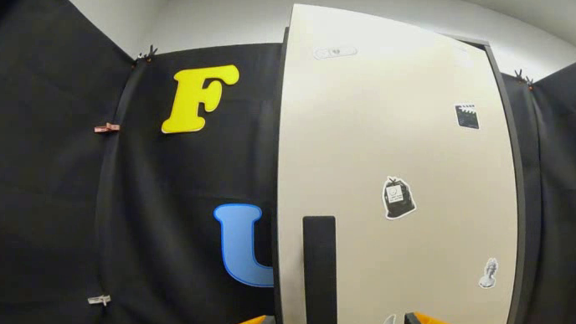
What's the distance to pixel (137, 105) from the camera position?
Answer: Roughly 989 millimetres
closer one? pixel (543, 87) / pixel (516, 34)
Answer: Pixel (543, 87)
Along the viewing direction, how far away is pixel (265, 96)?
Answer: Roughly 967 millimetres
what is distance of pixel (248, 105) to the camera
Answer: Roughly 960 millimetres
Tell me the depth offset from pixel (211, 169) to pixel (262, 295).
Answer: Roughly -118 millimetres
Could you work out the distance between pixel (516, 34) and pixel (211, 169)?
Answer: Roughly 1800 millimetres
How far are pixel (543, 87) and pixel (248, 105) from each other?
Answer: Roughly 1228 millimetres
